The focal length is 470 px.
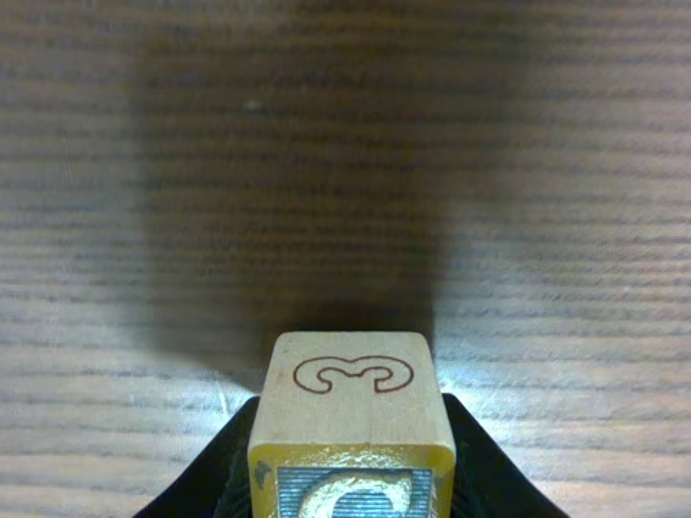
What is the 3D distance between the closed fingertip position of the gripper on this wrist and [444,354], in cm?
2.8

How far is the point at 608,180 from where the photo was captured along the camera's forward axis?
0.09 metres

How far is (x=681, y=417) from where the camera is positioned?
0.11 meters

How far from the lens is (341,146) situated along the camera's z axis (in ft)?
0.28

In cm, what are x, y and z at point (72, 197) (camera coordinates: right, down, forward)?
(-5.1, -1.1, 8.7)

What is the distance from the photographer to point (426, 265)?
0.315ft

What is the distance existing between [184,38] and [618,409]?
0.402 ft

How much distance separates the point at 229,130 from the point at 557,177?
2.49 inches

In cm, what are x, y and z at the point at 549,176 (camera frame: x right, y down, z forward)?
(4.0, -1.6, 9.1)

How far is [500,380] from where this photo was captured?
10.7 cm

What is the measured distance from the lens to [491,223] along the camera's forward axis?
3.69 inches

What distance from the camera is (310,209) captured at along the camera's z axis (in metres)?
0.09

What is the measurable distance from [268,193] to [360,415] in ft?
0.14

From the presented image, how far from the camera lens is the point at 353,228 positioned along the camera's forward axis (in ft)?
0.30

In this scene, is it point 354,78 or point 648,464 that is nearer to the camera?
point 354,78

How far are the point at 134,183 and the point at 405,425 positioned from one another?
64 mm

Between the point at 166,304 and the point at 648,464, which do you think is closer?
the point at 166,304

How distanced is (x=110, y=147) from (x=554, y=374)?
10.5 cm

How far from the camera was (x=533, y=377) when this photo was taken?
107 millimetres

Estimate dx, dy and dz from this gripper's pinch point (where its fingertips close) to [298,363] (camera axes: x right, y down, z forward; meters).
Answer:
(-0.007, -0.016, -0.013)

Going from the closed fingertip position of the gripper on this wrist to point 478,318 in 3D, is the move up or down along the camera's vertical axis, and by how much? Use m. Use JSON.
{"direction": "up", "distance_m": 0.021}

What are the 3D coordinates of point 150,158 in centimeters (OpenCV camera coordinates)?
(-3.6, -1.8, 8.5)

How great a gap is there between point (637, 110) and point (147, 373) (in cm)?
11.2

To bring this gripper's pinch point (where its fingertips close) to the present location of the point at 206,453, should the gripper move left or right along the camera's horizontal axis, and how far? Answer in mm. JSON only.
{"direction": "left", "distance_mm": 20}
